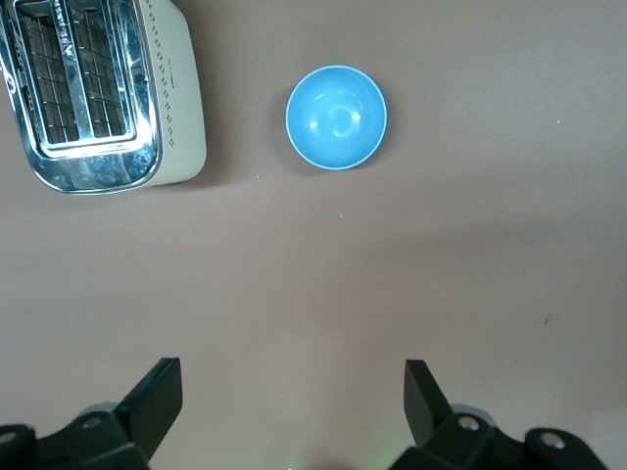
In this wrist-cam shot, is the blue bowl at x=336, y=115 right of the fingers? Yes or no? Yes.
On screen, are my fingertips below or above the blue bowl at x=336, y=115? Below.
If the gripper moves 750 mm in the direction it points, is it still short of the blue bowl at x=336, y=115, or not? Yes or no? No.
